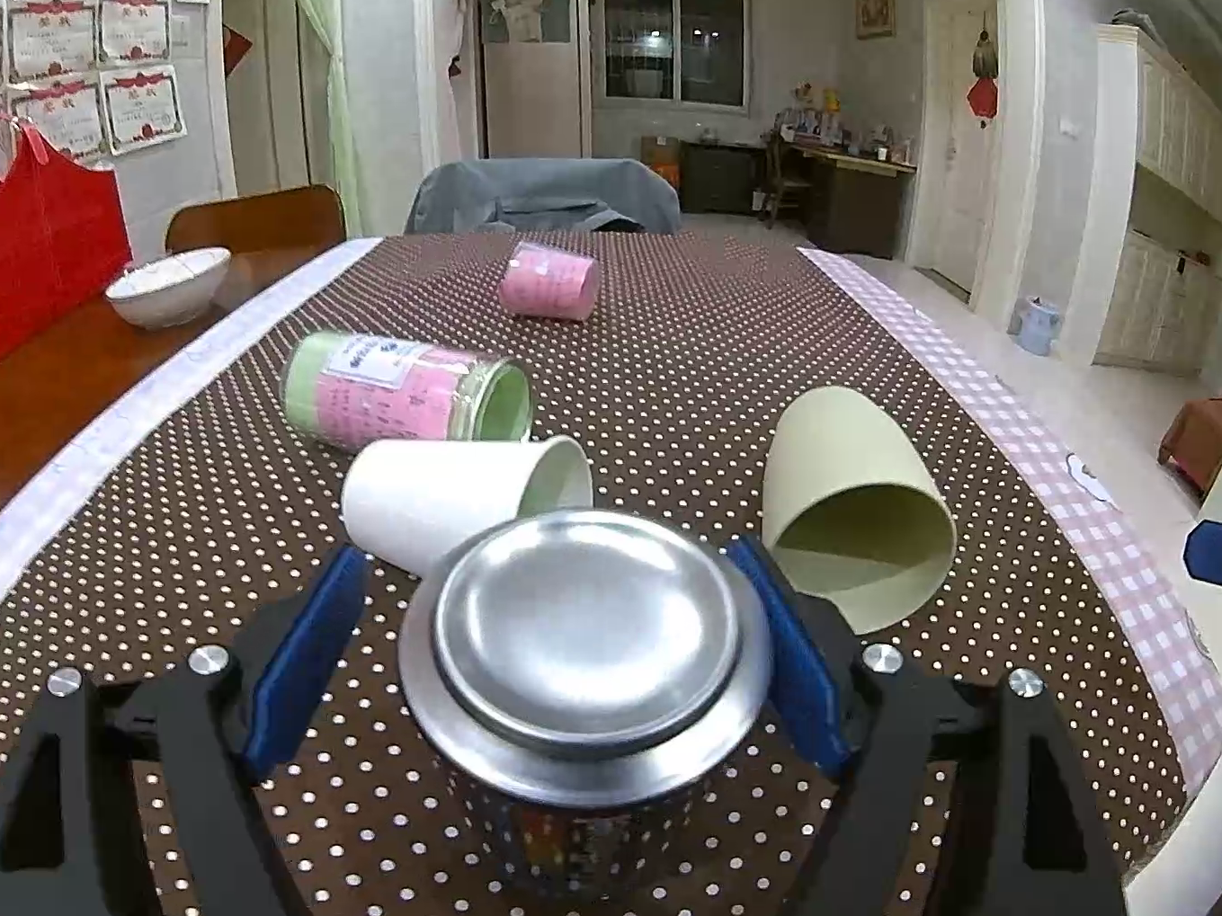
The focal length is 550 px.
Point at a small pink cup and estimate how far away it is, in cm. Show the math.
Position in the image: (548, 283)
Opposite edges: (542, 317), (559, 249)
Size in the image = sqrt((559 - 542)**2 + (317 - 249)**2) = 70 px
True size ~ 5.9 cm
Distance = focal length * true size / size in the image = 550 * 5.9 / 70 = 46.4 cm
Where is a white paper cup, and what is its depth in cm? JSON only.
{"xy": [414, 498], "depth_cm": 20.1}
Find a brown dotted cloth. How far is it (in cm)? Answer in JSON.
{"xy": [704, 336], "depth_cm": 44.8}
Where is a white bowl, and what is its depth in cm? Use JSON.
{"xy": [169, 291], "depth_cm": 49.9}
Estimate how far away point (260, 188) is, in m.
2.091
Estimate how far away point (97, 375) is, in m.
0.431
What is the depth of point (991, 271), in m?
2.392
